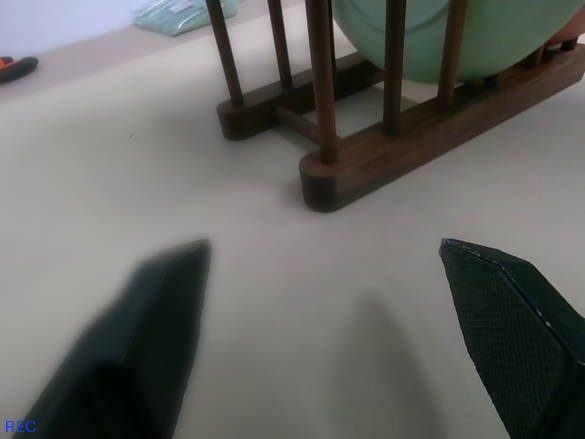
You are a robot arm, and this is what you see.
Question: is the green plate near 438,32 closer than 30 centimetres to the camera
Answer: Yep

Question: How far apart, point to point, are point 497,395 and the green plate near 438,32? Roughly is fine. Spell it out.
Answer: Sixteen centimetres

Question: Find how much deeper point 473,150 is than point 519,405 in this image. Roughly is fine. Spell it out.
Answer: Eleven centimetres

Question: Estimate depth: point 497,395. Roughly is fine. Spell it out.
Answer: Eight centimetres

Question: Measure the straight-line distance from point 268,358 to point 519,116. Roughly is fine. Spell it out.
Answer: Nineteen centimetres

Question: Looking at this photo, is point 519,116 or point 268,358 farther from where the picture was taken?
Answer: Point 519,116

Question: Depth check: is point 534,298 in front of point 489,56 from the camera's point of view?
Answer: Yep

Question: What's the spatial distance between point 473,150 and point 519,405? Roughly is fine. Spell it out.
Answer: Fourteen centimetres

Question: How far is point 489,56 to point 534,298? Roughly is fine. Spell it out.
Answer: Fifteen centimetres

